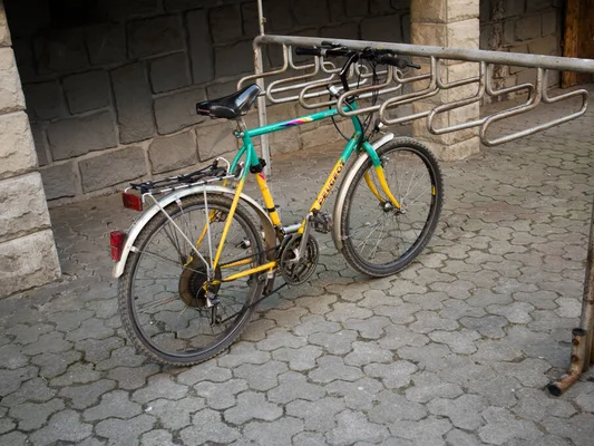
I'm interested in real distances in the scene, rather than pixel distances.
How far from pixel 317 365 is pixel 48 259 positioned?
1974mm

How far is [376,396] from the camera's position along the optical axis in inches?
143

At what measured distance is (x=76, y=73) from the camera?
241 inches

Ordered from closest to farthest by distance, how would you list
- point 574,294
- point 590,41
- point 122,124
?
point 574,294 → point 122,124 → point 590,41

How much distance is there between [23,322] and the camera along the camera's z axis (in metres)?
4.50

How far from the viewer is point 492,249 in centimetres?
513

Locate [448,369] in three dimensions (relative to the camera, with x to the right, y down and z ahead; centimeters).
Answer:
(73, 70, 380)

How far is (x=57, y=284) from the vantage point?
4.94 m

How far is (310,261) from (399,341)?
2.19 ft

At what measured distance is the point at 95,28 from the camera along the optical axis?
6110 millimetres

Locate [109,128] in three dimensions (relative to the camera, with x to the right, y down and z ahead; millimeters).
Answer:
(-1523, -766, 6400)

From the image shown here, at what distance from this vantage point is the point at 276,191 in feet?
21.3

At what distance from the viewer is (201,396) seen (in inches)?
146

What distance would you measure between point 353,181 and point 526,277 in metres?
1.22

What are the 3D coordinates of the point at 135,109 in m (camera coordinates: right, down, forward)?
(-1.33, -0.93, 6.49)

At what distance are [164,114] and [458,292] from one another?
126 inches

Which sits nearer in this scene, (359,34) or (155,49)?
(155,49)

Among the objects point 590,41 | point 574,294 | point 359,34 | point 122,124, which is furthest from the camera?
point 590,41

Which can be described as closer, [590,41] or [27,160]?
[27,160]

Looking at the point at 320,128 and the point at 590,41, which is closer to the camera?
the point at 320,128

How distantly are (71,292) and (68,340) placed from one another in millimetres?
597

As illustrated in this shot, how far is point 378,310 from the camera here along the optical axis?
4.42 meters

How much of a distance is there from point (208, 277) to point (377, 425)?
43.5 inches
